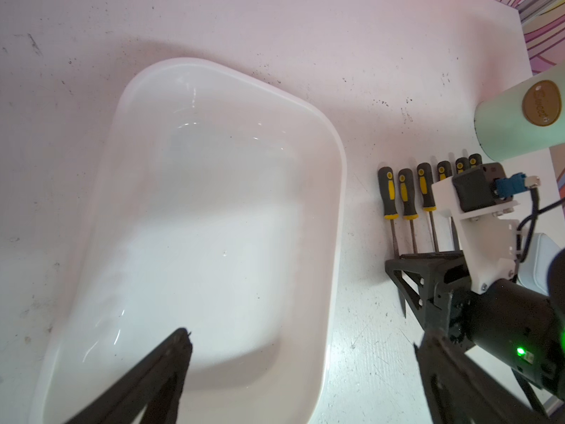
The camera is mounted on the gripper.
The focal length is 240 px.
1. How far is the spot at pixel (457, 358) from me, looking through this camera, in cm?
7.0 cm
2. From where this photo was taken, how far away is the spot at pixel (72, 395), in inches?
5.9 in
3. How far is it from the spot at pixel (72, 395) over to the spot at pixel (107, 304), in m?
0.052 m
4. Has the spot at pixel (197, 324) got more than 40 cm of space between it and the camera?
no
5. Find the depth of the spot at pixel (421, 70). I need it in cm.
34.6 cm
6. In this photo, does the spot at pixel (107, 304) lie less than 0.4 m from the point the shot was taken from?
yes
